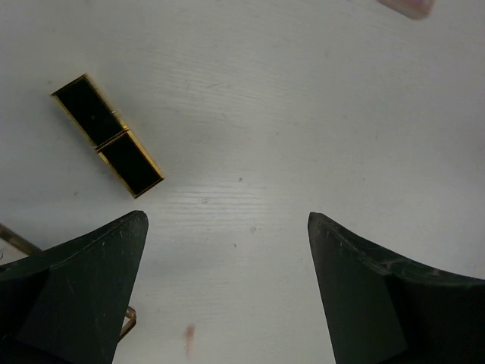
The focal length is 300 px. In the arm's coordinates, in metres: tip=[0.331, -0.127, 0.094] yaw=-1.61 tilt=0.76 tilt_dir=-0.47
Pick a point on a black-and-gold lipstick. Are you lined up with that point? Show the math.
Black-and-gold lipstick: pixel (108, 136)
Spot straight below the gripper: (192, 187)
Offset right in the image ≈ -0.053 m
Offset up in the image ≈ 0.040 m
Image right, in the arm's axes = (cos(yaw), sin(yaw)) = (cos(-1.61), sin(-1.61)) = (-0.039, -0.999)
Image up, in the arm's axes = (-sin(yaw), cos(yaw)) = (0.999, -0.039)
Move = offset right × image right + offset up × image up = -0.053 × (-0.039, -0.999) + 0.040 × (0.999, -0.039) = (0.042, 0.051) m
Goal = tip + move = (0.331, -0.127) + (0.042, 0.051) = (0.373, -0.076) m
Distance to move = √(0.042² + 0.051²) = 0.066 m
Lined up (within 0.02 m)? 0.066 ≥ 0.02, so no
